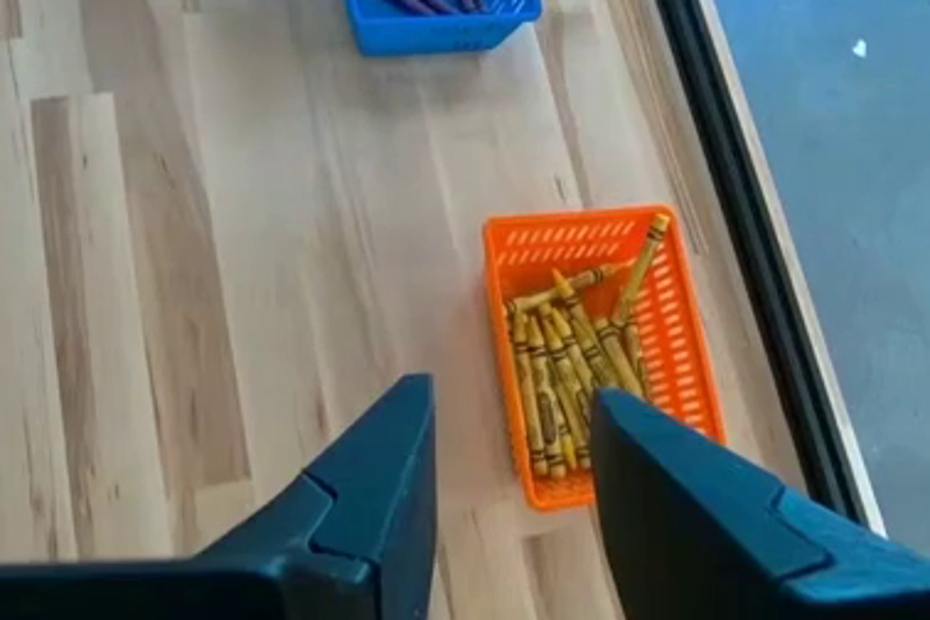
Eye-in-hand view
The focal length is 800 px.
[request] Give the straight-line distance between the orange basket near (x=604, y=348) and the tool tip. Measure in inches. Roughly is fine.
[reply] Looks like 14 inches.
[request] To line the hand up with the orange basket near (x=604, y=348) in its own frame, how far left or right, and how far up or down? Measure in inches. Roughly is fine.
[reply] The gripper should go 3 inches right and 6 inches down.
